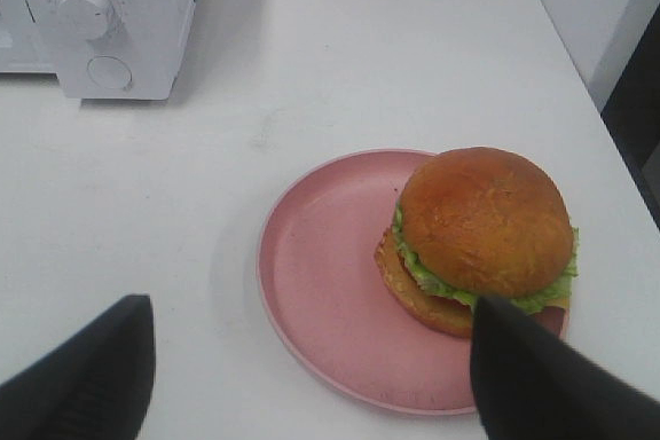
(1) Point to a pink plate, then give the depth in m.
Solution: (327, 299), 0.391 m
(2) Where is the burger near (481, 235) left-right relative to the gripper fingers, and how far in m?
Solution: right: 0.095 m
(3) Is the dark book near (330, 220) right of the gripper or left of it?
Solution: This photo doesn't show any dark book.
